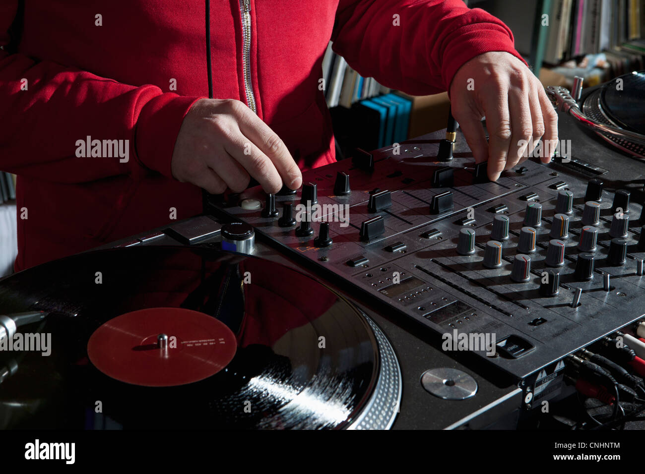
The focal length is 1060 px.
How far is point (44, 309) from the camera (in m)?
0.729
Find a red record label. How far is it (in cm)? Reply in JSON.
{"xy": [154, 360], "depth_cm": 69.3}
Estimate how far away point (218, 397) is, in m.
0.666
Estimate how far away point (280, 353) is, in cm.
70.9
